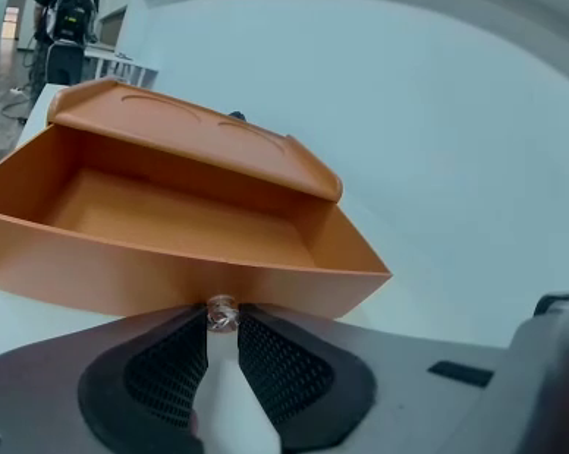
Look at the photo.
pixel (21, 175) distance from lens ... 68 millimetres
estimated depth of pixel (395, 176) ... 595 millimetres
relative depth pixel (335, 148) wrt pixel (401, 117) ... 123 millimetres
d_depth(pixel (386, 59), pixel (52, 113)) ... 456 millimetres
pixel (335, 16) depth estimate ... 568 millimetres
